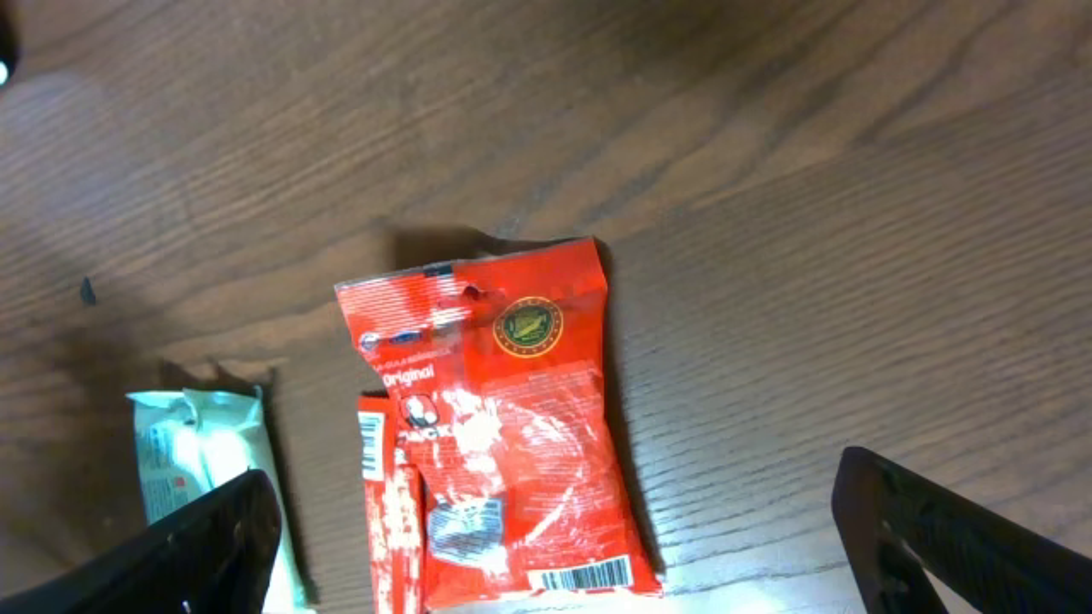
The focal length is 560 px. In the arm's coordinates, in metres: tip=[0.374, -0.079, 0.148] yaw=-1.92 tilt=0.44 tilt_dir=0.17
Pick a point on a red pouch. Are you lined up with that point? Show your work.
Red pouch: pixel (393, 478)
Spot straight below the gripper: (623, 366)
Error right in the picture ≈ -0.109 m
Error up in the picture ≈ -0.059 m
Picture right, in the arm's axes = (cos(yaw), sin(yaw)) = (cos(-1.92), sin(-1.92)) = (-0.342, -0.940)
Picture up, in the arm's axes = (-sin(yaw), cos(yaw)) = (0.940, -0.342)
Move = error right * picture right + error up * picture up = -0.109 * (-0.342, -0.940) + (-0.059) * (0.940, -0.342) = (-0.018, 0.123) m
Goal = tip + move = (0.374, -0.079) + (-0.018, 0.123) = (0.356, 0.044) m
Distance to move = sqrt((-0.018)^2 + 0.123^2) = 0.124 m
Lined up (within 0.02 m)? 0.124 >= 0.02, so no
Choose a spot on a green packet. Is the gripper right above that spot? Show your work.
Green packet: pixel (202, 437)
Spot straight below the gripper: (623, 366)
Error right in the picture ≈ -0.206 m
Error up in the picture ≈ -0.042 m
Picture right, in the arm's axes = (cos(yaw), sin(yaw)) = (cos(-1.92), sin(-1.92)) = (-0.342, -0.940)
Picture up, in the arm's axes = (-sin(yaw), cos(yaw)) = (0.940, -0.342)
Move = error right * picture right + error up * picture up = -0.206 * (-0.342, -0.940) + (-0.042) * (0.940, -0.342) = (0.031, 0.208) m
Goal = tip + move = (0.374, -0.079) + (0.031, 0.208) = (0.405, 0.129) m
Distance to move = sqrt(0.031^2 + 0.208^2) = 0.210 m
Lined up (within 0.02 m)? 0.210 >= 0.02, so no
